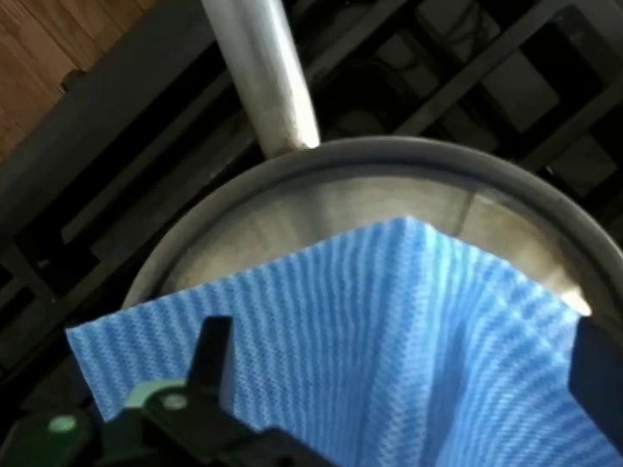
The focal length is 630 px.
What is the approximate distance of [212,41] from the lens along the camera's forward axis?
1.001ft

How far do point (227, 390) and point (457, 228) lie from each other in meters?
0.103

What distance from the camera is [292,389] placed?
0.177 meters

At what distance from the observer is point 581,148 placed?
32.1cm

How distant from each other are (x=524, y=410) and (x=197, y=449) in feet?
0.380

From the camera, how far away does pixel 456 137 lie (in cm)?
32.6

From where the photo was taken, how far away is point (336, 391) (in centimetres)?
17.2

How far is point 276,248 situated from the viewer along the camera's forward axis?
0.709ft

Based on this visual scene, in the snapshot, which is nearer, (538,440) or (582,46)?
(538,440)

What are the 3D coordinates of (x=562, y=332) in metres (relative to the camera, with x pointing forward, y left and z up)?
(0.180, -0.071, -0.028)

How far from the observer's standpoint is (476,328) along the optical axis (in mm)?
176

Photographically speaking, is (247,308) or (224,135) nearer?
(247,308)

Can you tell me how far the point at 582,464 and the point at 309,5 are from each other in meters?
0.244

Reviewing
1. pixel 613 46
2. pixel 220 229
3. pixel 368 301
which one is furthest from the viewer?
pixel 613 46

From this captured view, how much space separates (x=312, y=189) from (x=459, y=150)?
49mm

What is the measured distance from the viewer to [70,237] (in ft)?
1.122

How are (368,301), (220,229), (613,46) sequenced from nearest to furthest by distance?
(368,301) → (220,229) → (613,46)

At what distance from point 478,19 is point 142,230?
0.196m

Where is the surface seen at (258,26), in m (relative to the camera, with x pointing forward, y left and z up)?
(0.208, 0.017, 0.067)

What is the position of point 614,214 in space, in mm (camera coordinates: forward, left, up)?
(322, -152, 9)

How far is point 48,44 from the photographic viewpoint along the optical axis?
1.210 meters

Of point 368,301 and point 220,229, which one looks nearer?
point 368,301

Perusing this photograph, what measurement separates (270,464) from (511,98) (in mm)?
276
